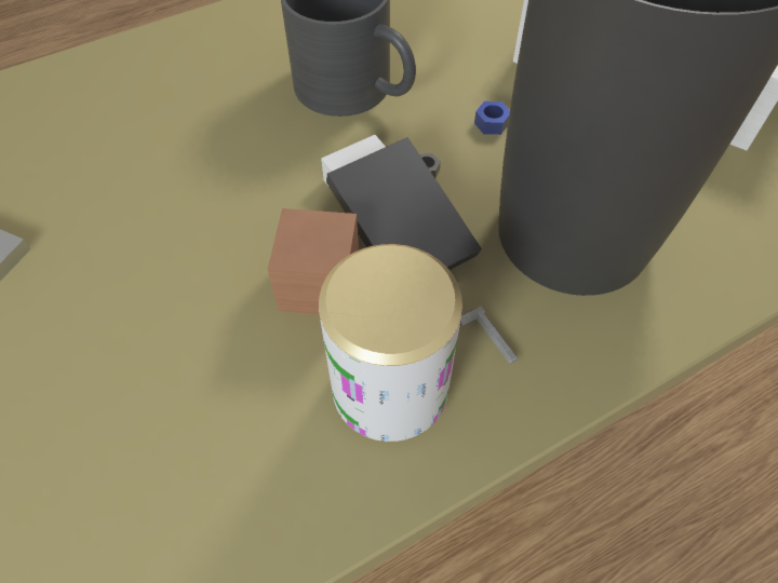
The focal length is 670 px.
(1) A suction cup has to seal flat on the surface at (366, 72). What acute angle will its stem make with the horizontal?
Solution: 0 degrees
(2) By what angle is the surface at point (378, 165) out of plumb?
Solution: 74 degrees
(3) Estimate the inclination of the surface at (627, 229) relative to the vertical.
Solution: 3 degrees
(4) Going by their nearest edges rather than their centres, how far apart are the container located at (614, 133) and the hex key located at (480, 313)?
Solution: 4.5 cm
